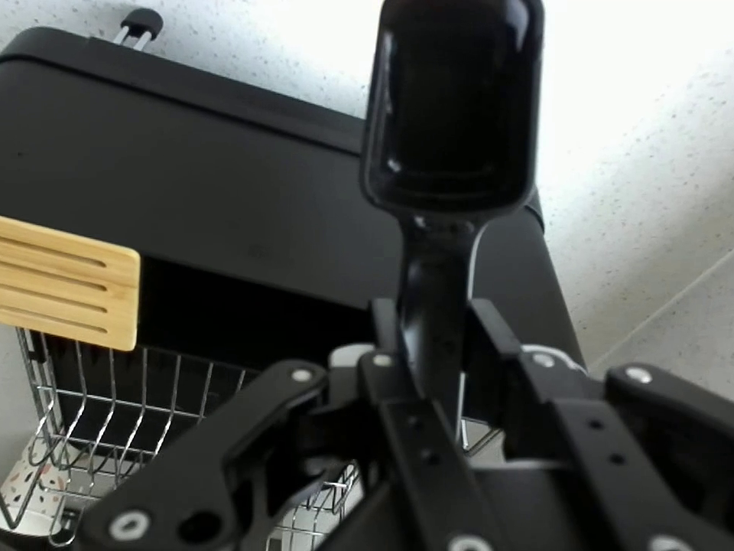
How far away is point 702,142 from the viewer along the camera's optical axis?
0.390m

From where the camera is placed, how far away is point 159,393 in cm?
47.9

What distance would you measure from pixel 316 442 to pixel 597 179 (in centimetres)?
35.3

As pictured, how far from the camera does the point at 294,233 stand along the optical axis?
23.1cm

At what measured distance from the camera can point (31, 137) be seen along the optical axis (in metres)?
0.218

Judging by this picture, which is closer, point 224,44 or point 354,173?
point 354,173

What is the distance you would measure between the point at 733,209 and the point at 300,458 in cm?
42.8

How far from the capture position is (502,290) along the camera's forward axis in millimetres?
256

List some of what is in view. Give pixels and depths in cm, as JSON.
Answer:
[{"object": "black holder", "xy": [177, 161], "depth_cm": 23.7}]

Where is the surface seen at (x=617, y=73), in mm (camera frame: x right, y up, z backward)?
(151, 123, -353)

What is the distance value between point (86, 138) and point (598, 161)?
325 mm

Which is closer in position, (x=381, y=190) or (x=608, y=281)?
(x=381, y=190)

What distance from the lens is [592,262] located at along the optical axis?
47.0 centimetres

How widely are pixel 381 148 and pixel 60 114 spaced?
6.55 inches

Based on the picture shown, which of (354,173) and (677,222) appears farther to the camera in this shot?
(677,222)

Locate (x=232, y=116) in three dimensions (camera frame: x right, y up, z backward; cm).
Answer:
(-6.6, 7.8, -27.2)

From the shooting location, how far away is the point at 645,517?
0.252 feet

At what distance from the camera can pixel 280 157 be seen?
10.39 inches
